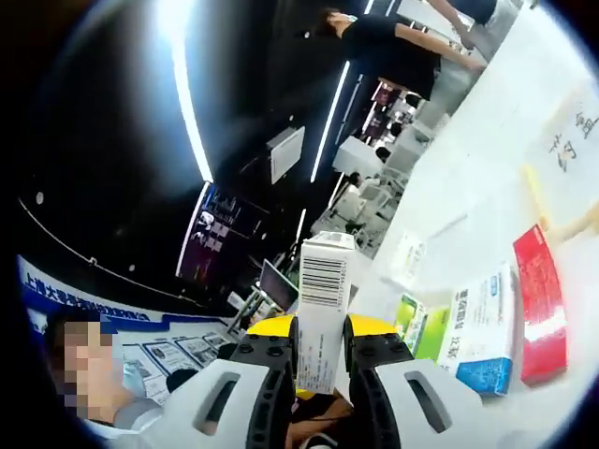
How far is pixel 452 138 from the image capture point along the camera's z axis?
1.266 ft

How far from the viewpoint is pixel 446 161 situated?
0.366 metres

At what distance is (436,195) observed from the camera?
0.342 m

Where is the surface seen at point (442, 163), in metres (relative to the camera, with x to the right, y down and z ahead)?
(0.309, -0.158, 0.396)

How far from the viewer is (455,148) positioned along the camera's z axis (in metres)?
0.342

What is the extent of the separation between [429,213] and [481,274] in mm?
230

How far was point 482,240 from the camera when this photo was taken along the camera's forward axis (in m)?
0.146

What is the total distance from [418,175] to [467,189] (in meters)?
0.401

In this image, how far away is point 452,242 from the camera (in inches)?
8.07

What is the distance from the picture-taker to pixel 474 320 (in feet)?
0.343

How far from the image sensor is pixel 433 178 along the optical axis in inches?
16.07

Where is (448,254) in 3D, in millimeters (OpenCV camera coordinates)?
(161, 33, 200)

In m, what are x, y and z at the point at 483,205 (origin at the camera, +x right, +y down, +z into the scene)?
(0.195, -0.026, 0.169)

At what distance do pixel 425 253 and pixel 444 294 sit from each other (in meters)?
0.108

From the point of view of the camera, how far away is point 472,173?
225 millimetres
